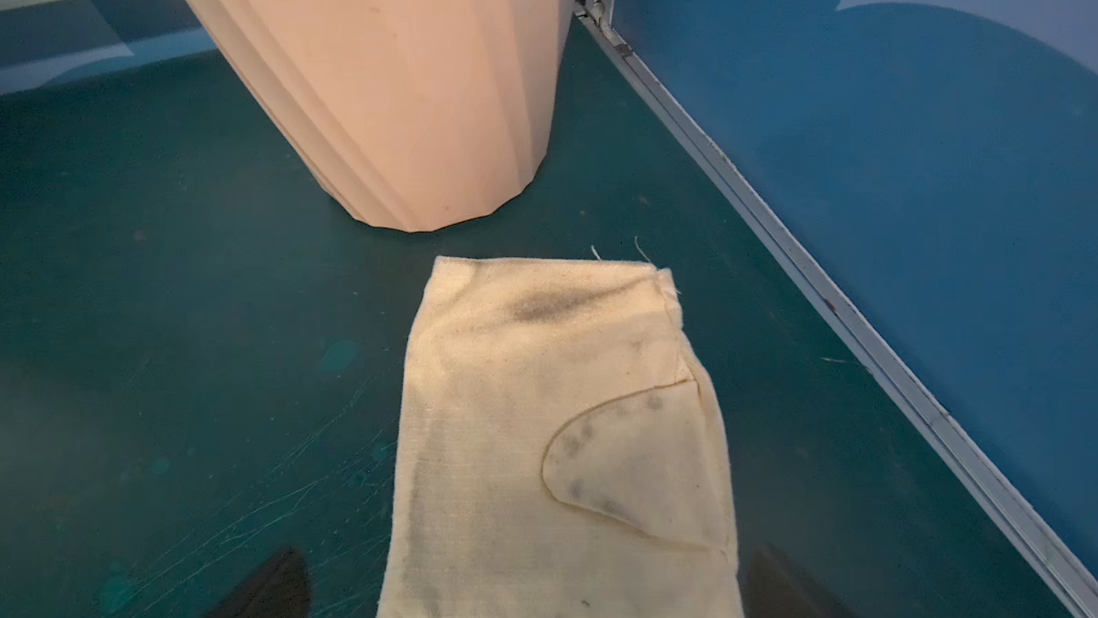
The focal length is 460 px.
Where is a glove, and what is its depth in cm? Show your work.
Position in the image: (545, 429)
Edges: (393, 506), (733, 506)
Size in pixels = 733 − 393 = 340 px
True size ≈ 14.2 cm
Depth = focal length × true size ÷ size in pixels = 460 × 14.2 ÷ 340 = 19.2 cm
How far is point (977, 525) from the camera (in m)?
0.195
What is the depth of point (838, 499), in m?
0.202
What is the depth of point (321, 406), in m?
0.225
